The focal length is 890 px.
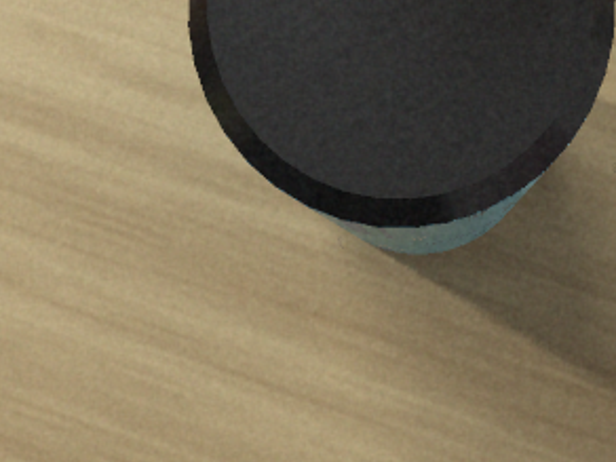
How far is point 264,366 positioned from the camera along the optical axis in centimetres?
26.0

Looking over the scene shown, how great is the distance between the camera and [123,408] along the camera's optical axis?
265mm

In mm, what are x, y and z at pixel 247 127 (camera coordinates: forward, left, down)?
(140, 9, -15)

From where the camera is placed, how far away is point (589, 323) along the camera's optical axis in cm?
24.7

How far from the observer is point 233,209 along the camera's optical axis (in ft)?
0.867

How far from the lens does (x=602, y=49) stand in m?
0.135

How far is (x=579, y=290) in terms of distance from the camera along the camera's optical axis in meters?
0.248

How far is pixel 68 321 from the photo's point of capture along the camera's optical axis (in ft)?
0.884

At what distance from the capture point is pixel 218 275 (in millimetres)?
264
